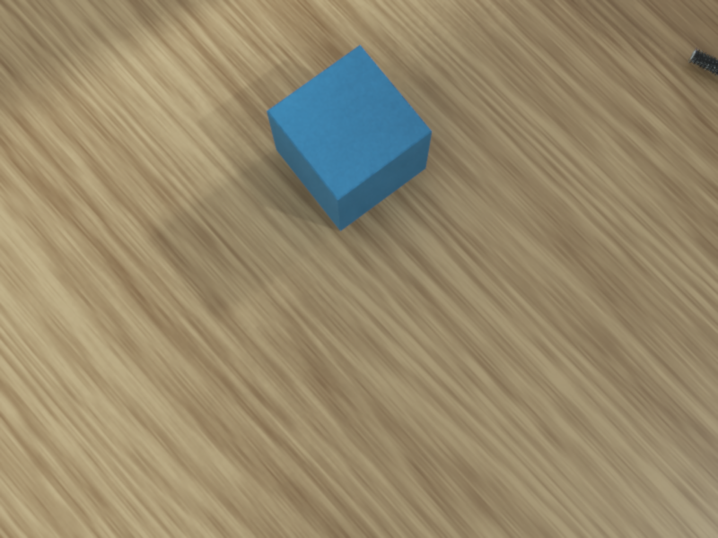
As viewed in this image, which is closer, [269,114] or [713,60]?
[269,114]

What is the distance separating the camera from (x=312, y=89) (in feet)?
0.894

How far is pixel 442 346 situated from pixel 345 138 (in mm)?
63

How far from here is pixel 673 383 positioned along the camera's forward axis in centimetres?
28.5

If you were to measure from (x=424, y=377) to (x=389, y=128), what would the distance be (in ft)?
0.224

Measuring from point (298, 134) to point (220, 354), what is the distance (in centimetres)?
6.5

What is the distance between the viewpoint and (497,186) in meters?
0.298

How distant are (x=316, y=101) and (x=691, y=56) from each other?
4.39 inches

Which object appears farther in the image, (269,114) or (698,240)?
(698,240)

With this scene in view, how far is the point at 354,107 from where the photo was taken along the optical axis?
0.271 m

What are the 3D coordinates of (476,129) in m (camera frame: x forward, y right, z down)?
(0.302, 0.034, -0.040)

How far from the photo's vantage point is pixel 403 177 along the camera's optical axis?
11.47 inches

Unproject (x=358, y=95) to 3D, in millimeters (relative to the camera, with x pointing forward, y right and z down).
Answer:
(272, 0, -45)

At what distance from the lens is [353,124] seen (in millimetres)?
270

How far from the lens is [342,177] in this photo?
267 millimetres

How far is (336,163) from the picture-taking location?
268 millimetres

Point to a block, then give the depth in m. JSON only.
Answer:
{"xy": [350, 137], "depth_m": 0.270}
